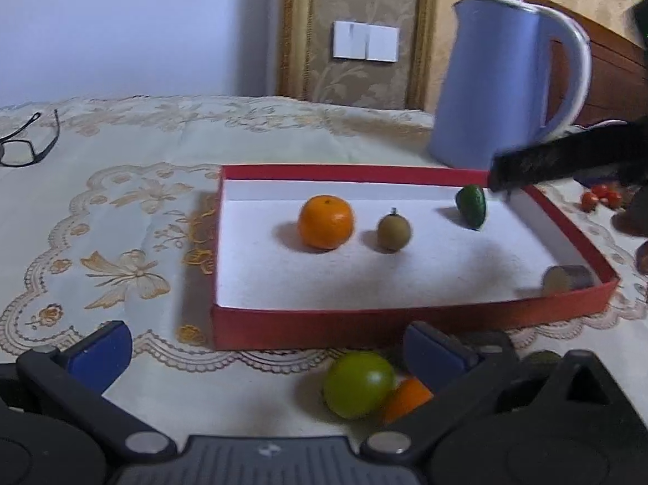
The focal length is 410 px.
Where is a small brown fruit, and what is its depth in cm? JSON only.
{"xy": [392, 232], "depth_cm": 31.4}
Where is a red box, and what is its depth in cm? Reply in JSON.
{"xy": [279, 294], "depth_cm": 27.6}
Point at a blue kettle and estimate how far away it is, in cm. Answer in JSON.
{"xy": [494, 92], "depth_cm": 42.7}
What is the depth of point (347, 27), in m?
0.893
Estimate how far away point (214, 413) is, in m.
0.194
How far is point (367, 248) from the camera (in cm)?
32.6
